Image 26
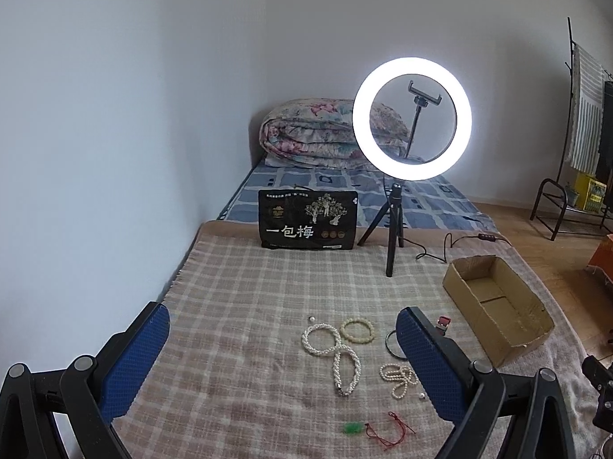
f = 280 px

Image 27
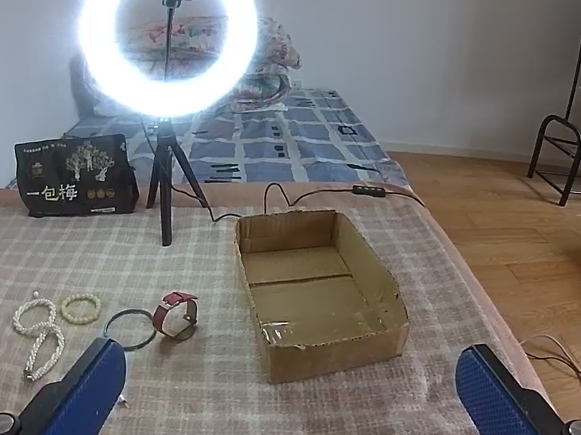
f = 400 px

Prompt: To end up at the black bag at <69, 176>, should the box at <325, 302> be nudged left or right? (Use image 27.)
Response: left

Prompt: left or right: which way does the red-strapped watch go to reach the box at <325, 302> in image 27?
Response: right

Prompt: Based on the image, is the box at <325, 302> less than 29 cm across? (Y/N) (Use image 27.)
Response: Y

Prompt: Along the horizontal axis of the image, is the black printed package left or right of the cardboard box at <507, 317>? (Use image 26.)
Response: left

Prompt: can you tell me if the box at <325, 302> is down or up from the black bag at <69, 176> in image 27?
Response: down

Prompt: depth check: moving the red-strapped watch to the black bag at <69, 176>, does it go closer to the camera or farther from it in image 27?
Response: farther

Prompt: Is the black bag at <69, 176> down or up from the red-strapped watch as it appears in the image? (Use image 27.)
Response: up

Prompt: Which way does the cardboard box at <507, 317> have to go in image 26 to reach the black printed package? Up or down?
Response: up

